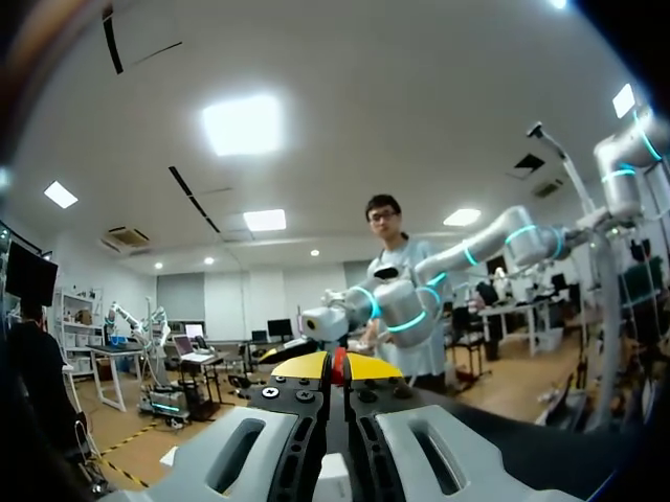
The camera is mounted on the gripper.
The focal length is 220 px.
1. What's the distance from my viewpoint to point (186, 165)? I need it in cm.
170
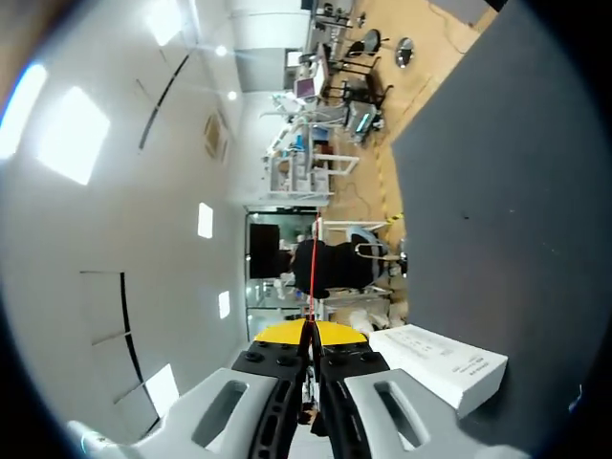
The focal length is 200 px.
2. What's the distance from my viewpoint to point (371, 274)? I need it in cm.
144
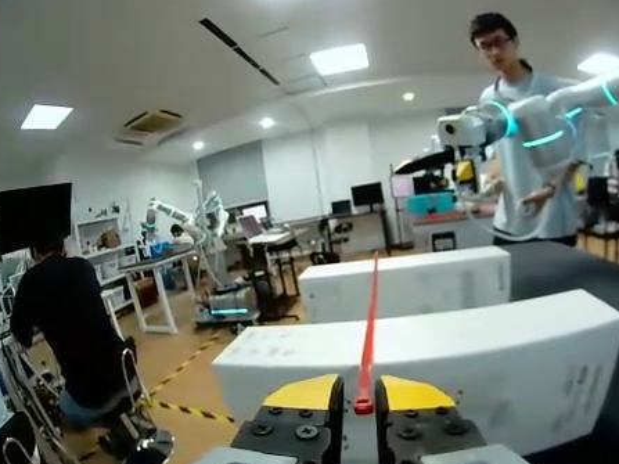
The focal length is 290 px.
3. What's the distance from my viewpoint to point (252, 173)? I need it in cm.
548
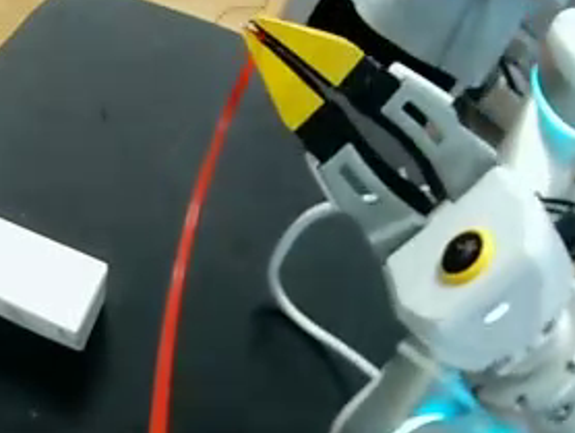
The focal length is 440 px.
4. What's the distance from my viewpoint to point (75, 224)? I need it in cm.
43
